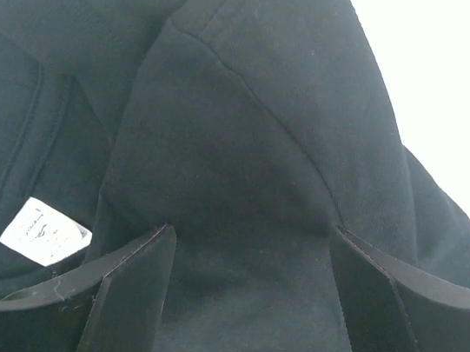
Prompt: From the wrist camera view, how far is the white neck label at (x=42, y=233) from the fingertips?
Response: approx 8.6 cm

